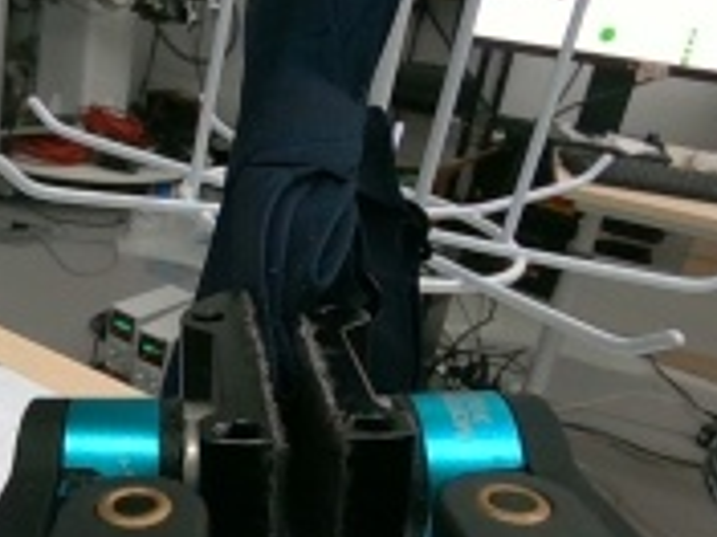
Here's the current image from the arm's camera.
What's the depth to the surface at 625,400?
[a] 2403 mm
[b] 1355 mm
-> a
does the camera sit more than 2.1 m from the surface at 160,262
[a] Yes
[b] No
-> a
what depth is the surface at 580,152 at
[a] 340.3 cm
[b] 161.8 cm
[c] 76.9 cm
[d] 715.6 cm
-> b
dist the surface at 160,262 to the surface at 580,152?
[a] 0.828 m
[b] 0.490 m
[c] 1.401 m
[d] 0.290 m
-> c
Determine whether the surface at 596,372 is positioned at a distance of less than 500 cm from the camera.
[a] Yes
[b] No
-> a
